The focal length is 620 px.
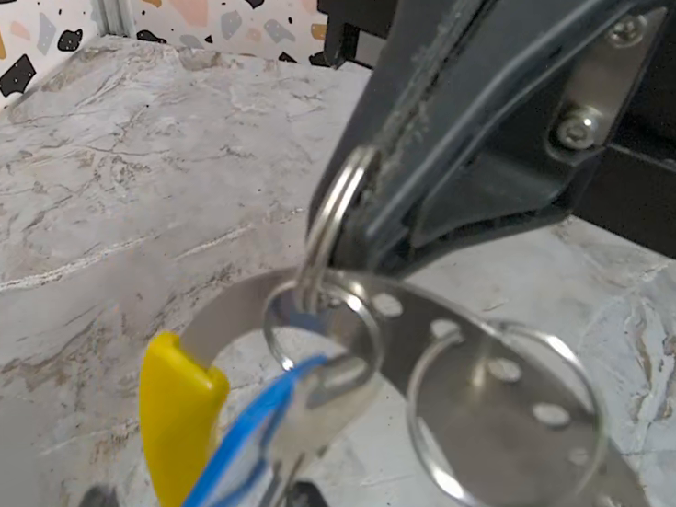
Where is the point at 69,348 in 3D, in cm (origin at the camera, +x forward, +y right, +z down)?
(39.6, -18.1, 6.1)

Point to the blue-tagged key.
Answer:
(290,432)

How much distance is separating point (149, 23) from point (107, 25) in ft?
0.191

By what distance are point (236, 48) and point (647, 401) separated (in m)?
0.558

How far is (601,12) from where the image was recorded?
104 millimetres

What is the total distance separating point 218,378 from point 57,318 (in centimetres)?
35.6

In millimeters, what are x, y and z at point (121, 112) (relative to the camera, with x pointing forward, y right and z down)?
(593, -222, -133)

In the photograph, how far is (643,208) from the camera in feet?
0.481

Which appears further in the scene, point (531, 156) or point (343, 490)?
point (343, 490)

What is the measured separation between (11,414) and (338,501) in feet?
0.655

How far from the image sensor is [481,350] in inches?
3.28

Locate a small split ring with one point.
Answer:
(334, 204)

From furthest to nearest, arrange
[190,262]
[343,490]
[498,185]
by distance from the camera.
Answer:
[190,262] > [343,490] > [498,185]

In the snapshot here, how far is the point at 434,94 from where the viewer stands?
93mm

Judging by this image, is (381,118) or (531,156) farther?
(531,156)

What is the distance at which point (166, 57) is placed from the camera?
67.5 centimetres

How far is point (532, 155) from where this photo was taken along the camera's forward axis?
134 mm

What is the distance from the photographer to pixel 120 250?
458 millimetres

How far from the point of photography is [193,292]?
0.435 m
